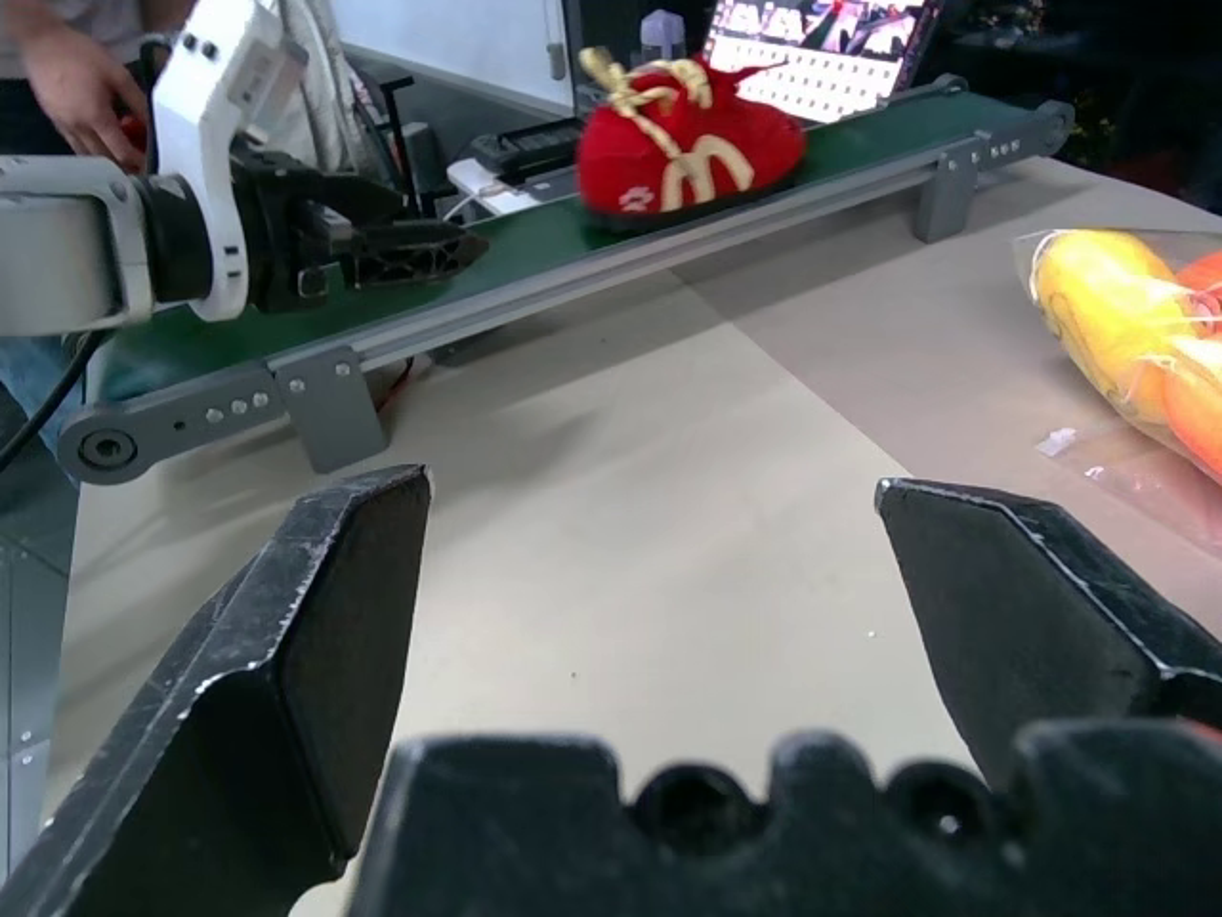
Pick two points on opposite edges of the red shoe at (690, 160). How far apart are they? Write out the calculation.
Physical span ≈ 8.2 cm
Edges: (688, 219), (694, 62)
Apparent span = √((694 - 688)² + (219 - 62)²) = 157 px
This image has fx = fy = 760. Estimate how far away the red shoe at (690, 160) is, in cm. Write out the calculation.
Depth = focal length × physical span / apparent span = 760 × 8.2 / 157 = 39.7 cm
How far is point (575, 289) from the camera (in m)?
0.413
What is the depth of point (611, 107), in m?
0.413
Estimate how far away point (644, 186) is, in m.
0.411
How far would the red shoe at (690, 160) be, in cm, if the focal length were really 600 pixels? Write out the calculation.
Depth = focal length × physical span / apparent span = 600 × 8.2 / 157 = 31.3 cm
